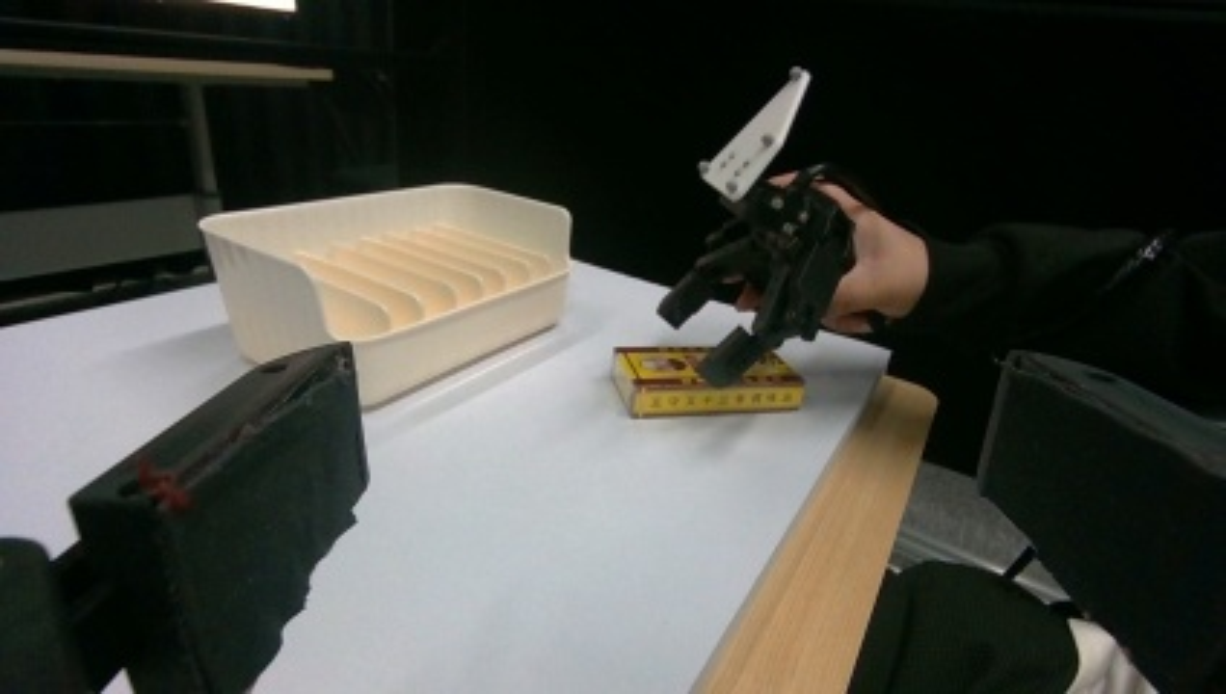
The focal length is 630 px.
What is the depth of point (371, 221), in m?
0.49
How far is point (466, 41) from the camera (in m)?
1.52
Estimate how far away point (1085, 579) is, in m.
0.07
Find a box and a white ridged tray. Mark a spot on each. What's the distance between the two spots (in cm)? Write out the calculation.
Box: at (660, 386), depth ≈ 39.7 cm
White ridged tray: at (420, 273), depth ≈ 42.2 cm
Offset across the image ≈ 17.6 cm
Depth offset = 42.2 − 39.7 = 2.5 cm
Straight-line distance = √(offset across the image² + depth offset²) = √(17.6² + 2.5²) = 17.8 cm
